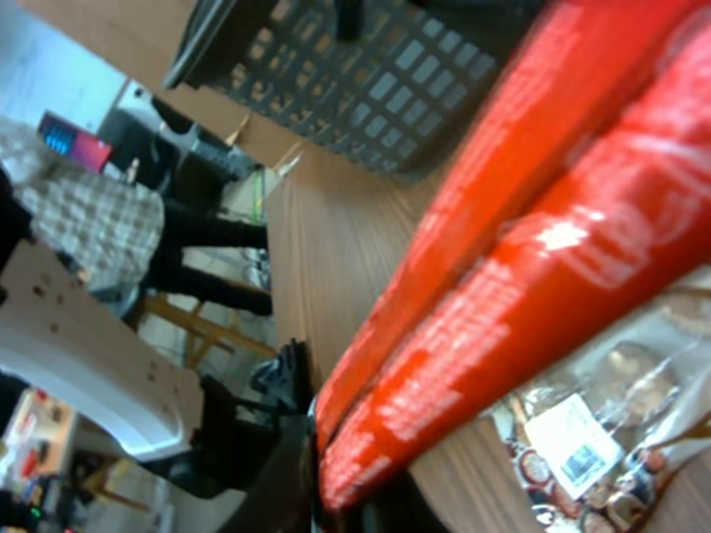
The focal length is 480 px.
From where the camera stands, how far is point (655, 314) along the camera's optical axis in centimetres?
28.1

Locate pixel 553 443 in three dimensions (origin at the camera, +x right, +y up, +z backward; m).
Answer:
(0.117, -0.105, -0.286)

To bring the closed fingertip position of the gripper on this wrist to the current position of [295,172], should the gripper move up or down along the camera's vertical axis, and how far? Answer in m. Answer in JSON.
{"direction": "up", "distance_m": 0.206}

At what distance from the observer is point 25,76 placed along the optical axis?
3.51 meters

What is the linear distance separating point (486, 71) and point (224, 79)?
248mm

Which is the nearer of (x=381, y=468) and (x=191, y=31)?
(x=381, y=468)

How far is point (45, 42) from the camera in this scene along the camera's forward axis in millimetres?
3471

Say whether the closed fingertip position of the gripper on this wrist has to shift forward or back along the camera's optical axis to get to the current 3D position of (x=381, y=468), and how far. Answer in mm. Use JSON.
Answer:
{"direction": "back", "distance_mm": 27}

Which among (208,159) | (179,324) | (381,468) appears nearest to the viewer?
(381,468)

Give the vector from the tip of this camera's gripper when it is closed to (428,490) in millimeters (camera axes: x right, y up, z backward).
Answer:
(60, -140, -279)

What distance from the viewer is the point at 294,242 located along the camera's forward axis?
2.469ft

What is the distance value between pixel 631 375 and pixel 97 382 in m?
0.33

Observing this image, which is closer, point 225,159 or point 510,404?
point 510,404

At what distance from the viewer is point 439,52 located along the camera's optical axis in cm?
44.3

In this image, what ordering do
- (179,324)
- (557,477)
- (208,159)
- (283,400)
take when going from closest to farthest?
(557,477)
(283,400)
(179,324)
(208,159)

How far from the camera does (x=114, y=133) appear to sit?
11.991 feet

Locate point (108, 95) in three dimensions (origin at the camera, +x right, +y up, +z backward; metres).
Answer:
(-1.947, 1.351, -3.710)

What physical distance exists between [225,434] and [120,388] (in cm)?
11.5

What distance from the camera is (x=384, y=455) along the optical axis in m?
0.07

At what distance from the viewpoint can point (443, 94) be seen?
473 millimetres

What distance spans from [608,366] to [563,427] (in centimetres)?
4.5

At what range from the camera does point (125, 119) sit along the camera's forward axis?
3663 millimetres

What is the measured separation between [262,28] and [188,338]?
2.57 meters

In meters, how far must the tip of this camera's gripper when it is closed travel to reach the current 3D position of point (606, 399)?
0.24

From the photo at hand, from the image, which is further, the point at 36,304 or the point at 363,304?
the point at 363,304

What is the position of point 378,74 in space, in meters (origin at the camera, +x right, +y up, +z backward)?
(0.021, 0.178, -0.445)

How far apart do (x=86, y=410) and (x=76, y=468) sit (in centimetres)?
135.7
